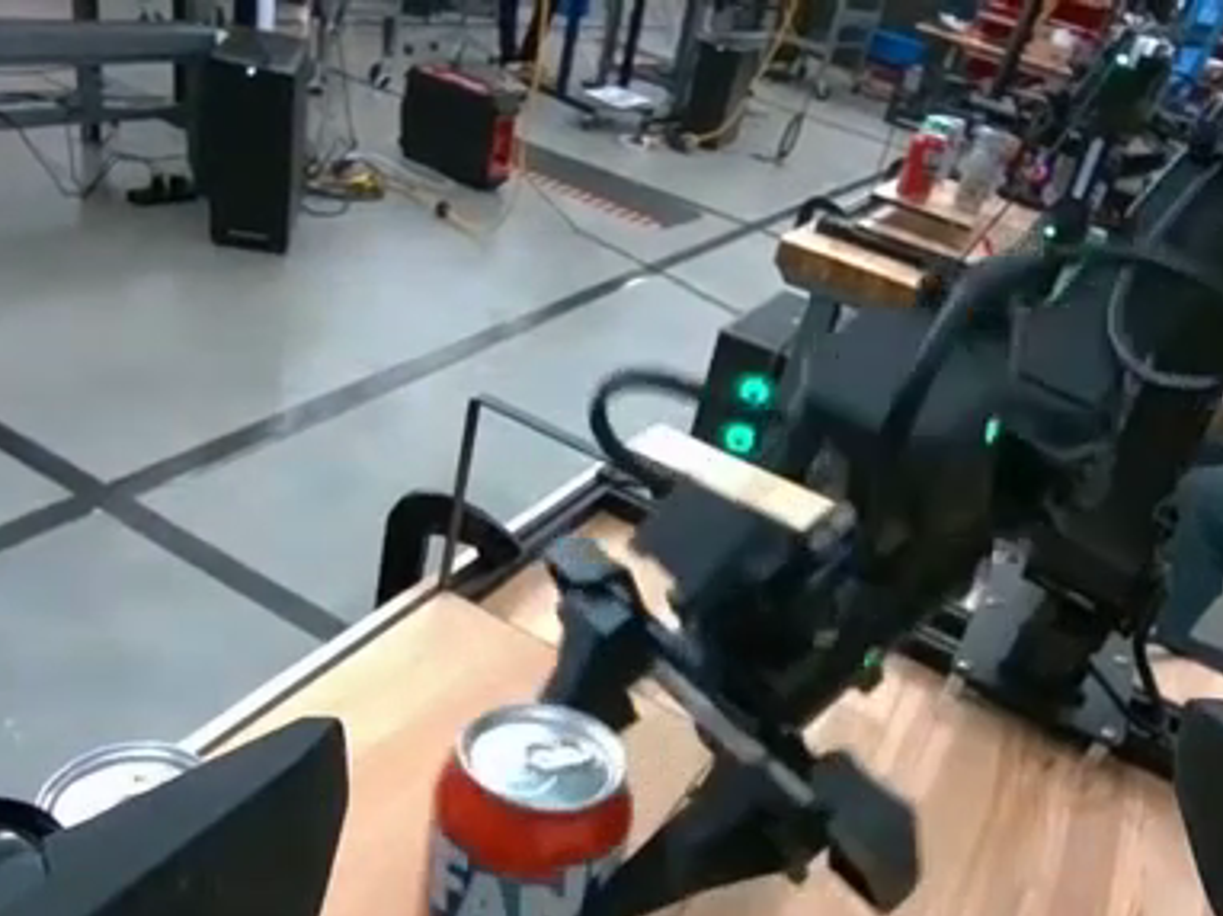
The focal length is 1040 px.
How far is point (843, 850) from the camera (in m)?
0.329
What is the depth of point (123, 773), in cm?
32.8
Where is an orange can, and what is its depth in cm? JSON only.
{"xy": [517, 888], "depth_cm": 31.7}
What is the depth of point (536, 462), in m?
2.701
